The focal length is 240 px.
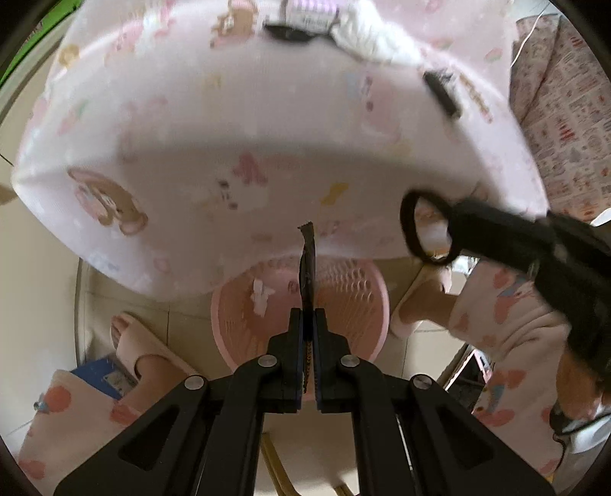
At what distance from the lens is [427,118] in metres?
0.129

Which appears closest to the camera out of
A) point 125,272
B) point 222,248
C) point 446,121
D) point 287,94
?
point 287,94

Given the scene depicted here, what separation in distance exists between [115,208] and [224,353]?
0.206m

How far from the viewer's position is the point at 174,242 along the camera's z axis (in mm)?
198

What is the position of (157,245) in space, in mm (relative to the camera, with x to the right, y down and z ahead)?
(-138, -8, 190)

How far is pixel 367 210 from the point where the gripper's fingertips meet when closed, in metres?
0.097

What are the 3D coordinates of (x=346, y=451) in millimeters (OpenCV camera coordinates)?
(120, 556, 480)

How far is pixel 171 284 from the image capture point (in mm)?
232

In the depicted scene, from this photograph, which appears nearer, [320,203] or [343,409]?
[343,409]

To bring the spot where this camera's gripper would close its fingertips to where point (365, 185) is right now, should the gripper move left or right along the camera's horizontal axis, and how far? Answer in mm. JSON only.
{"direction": "right", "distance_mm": 38}

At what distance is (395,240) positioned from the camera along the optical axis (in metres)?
0.262

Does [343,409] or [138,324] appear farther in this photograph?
[138,324]

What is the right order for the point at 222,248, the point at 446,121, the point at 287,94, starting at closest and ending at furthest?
the point at 287,94
the point at 446,121
the point at 222,248

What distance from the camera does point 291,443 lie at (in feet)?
1.485

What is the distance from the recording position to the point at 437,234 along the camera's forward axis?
0.789 ft

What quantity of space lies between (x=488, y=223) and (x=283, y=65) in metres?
0.137

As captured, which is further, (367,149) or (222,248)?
(222,248)

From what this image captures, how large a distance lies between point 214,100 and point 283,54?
0.063 m

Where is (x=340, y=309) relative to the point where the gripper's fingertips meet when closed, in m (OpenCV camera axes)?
(0.069, 0.070, 0.303)

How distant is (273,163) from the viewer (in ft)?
0.349

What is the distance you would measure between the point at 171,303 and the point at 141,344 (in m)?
0.118

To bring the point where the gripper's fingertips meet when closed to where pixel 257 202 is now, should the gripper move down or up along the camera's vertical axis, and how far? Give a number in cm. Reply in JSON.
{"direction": "up", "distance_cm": 7.0}

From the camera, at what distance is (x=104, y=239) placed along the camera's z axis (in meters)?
0.144

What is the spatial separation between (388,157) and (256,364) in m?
0.116

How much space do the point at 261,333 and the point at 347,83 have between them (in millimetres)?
463

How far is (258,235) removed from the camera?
0.227 m

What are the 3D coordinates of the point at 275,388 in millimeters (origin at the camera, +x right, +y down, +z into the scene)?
(-10, 45, 70)
